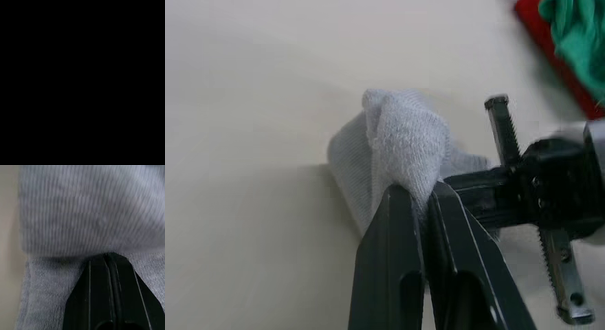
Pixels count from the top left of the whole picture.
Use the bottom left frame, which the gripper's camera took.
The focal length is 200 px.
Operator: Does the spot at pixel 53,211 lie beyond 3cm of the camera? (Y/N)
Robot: Y
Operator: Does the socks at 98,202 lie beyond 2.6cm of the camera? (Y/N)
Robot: Y
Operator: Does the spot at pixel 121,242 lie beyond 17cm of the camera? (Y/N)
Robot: N
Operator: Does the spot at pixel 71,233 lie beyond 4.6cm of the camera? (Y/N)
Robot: Y
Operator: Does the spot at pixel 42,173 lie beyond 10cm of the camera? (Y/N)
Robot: N
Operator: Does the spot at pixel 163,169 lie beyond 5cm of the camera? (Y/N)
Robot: Y
